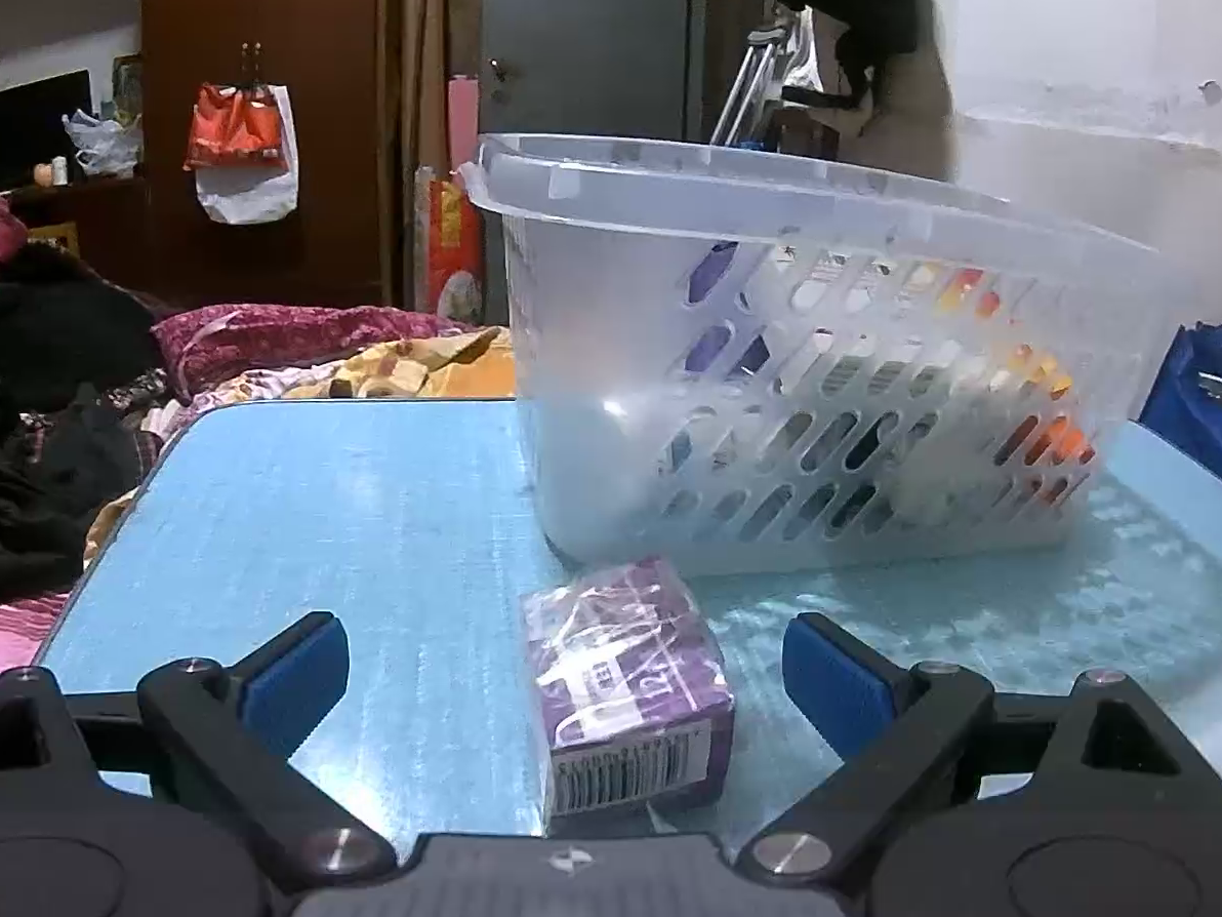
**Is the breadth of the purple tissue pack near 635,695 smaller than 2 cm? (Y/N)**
N

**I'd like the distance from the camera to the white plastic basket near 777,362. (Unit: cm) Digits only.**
21.0

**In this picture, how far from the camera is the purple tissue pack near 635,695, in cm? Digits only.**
15.8

